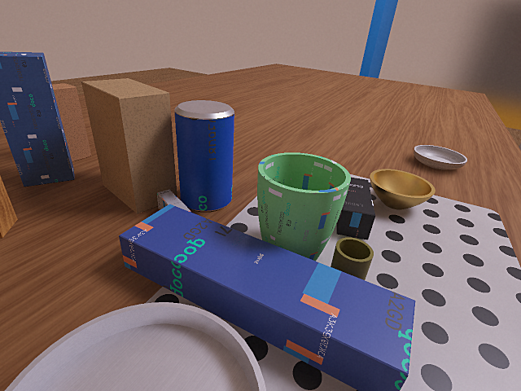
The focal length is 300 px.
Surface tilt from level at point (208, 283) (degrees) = 89
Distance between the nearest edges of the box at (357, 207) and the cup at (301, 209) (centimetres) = 2.5
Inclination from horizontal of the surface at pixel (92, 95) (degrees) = 90
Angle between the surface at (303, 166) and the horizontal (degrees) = 88
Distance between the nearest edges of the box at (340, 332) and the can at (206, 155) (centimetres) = 4.5
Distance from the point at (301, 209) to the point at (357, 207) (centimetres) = 11.9
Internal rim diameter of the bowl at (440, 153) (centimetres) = 8.2
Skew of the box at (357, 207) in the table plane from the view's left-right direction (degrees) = 78
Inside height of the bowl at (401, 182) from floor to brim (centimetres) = 3.1
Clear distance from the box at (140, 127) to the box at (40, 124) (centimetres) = 4.5
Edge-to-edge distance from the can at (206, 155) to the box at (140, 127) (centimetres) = 0.5
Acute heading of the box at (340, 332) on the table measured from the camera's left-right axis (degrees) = 28
